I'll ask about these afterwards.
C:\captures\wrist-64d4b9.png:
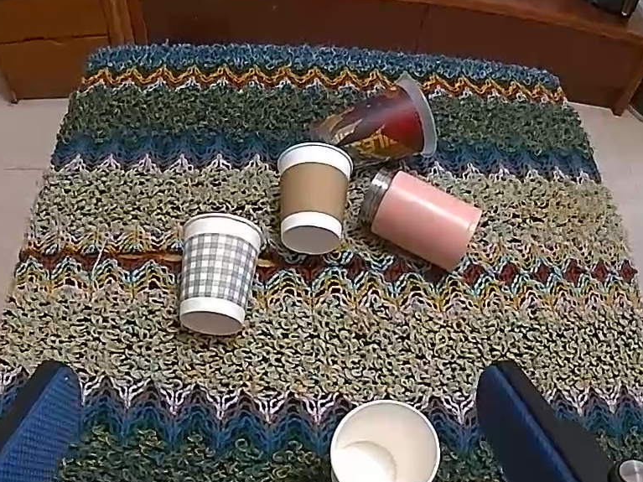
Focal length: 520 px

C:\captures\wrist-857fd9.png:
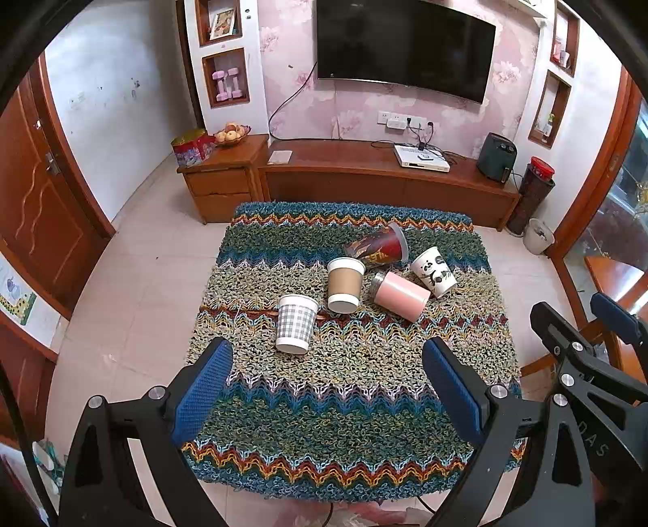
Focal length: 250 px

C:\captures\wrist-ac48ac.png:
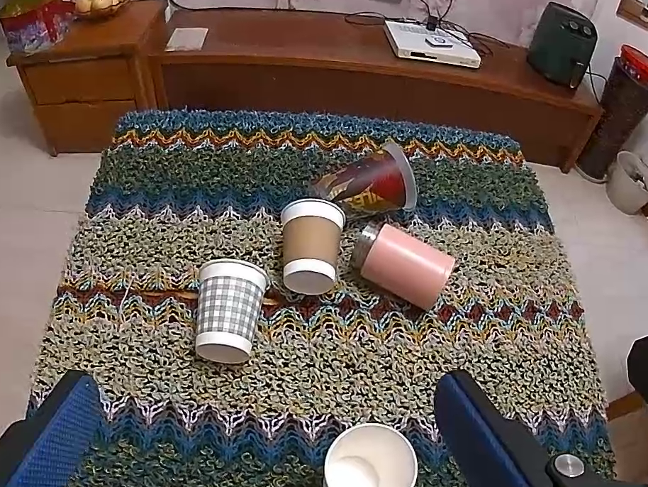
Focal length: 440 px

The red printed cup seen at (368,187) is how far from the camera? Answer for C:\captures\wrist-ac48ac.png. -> Seen from the camera, the red printed cup seen at (368,187) lies at a depth of 0.486 m.
